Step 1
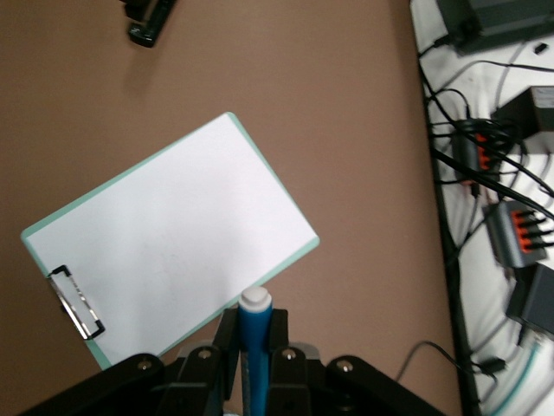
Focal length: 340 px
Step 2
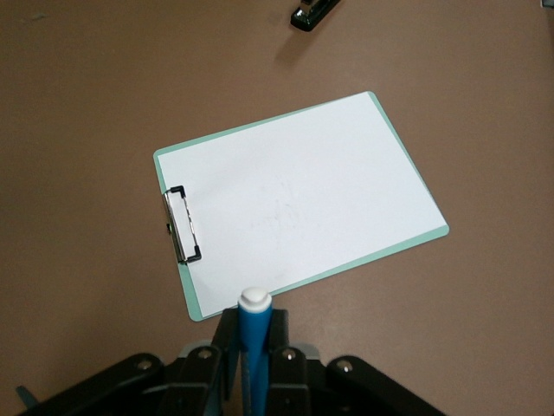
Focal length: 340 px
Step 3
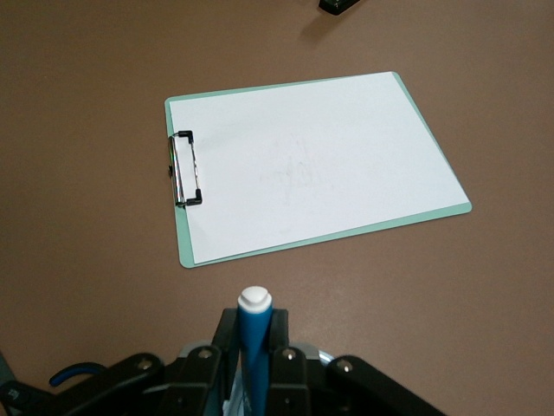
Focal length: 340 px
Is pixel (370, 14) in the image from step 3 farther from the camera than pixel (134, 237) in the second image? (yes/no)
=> Yes
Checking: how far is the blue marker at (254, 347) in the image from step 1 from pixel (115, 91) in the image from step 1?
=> About 17.1 inches
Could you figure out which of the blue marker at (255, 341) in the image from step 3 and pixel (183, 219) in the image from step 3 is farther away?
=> Pixel (183, 219) in the image from step 3
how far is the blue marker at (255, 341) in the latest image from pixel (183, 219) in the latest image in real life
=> About 8.3 inches
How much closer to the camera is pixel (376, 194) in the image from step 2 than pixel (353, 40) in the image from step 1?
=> 4.1 inches
